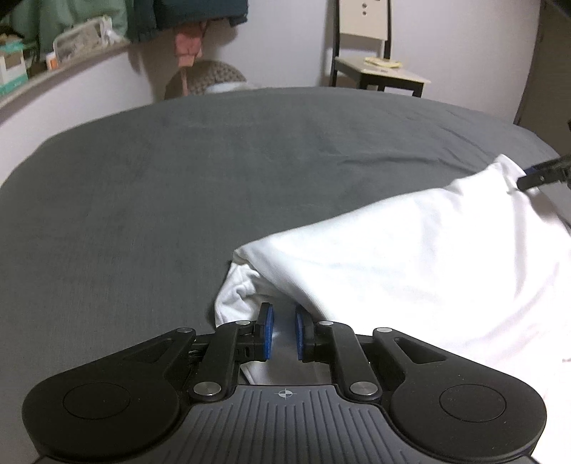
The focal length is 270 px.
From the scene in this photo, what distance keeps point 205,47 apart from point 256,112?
1.581 m

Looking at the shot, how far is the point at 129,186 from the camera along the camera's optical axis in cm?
23.3

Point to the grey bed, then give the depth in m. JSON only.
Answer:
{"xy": [178, 186], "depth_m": 0.233}

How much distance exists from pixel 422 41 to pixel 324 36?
778 mm

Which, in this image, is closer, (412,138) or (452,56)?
(412,138)

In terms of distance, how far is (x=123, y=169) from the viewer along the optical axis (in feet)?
0.830

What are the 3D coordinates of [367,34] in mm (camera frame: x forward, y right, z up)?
(1315, 554, 1437)

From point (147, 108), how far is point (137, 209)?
286mm

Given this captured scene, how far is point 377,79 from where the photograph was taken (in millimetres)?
1129

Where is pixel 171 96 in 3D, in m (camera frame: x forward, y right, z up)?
(1.426, -0.725, 0.986)

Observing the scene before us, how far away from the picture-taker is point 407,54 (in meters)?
1.467

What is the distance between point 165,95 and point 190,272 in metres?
1.763

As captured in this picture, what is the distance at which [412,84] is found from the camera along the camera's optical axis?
116.6 cm

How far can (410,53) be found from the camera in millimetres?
1460

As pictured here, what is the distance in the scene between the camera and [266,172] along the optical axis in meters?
0.247

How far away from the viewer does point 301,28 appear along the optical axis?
133.5 cm

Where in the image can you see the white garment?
[410,257]

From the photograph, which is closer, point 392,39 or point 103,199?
point 103,199

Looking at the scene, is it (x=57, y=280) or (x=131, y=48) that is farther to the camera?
(x=131, y=48)
